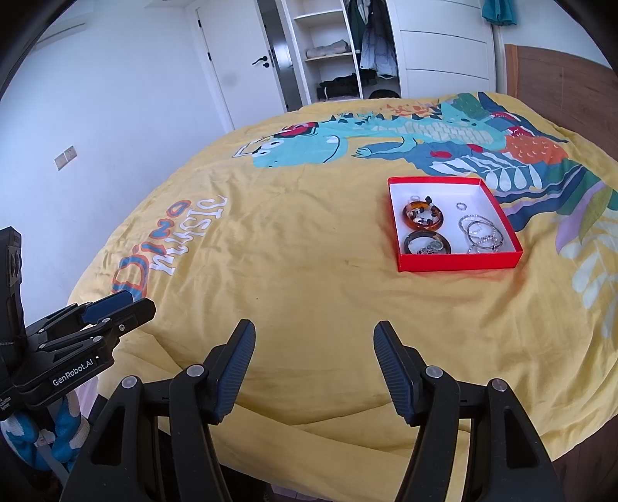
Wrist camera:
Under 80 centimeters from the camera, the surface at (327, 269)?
Yes

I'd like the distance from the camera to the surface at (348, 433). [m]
0.194 meters

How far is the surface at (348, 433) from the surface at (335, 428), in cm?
1.4 centimeters

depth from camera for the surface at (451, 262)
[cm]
29.1 centimeters

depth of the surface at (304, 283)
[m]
0.342 meters

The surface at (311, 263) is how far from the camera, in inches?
14.4 inches

